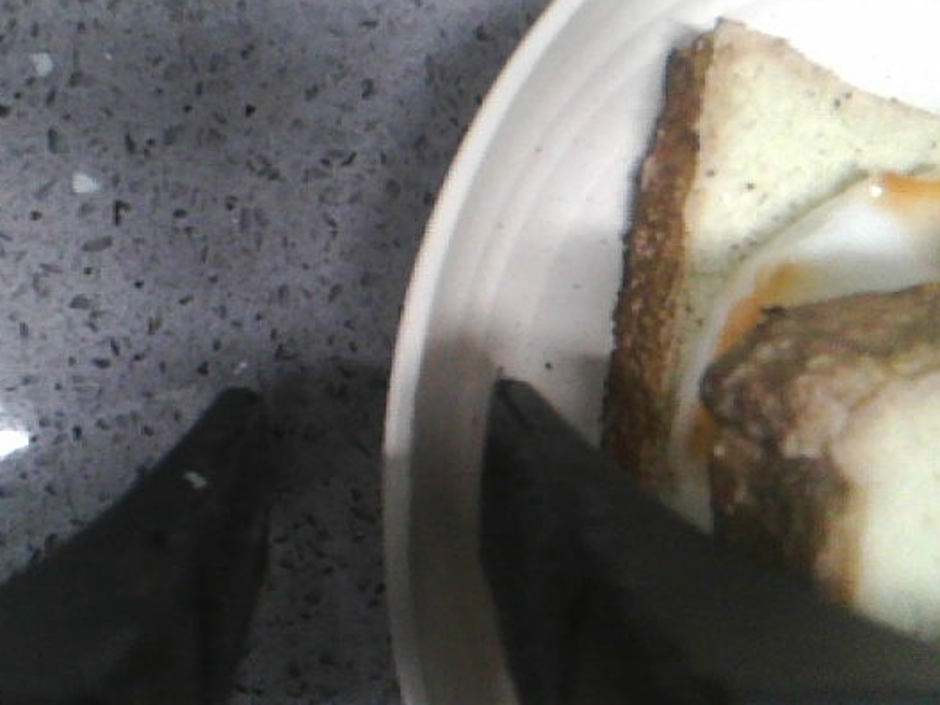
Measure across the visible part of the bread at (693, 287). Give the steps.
Physical size ≈ 6.2 cm
Edges: (603, 429), (831, 71)
Size in the image = √((831 − 603)² + (429 − 71)²) = 424 px
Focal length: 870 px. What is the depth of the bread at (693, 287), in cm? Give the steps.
Distance from the camera = focal length × physical size ÷ size in the image = 870 × 6.2 ÷ 424 = 12.7 cm
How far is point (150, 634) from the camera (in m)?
0.067
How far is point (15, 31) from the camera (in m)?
0.120
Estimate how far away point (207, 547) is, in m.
0.085
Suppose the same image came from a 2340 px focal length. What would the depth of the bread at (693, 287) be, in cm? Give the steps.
Distance from the camera = focal length × physical size ÷ size in the image = 2340 × 6.2 ÷ 424 = 34.2 cm
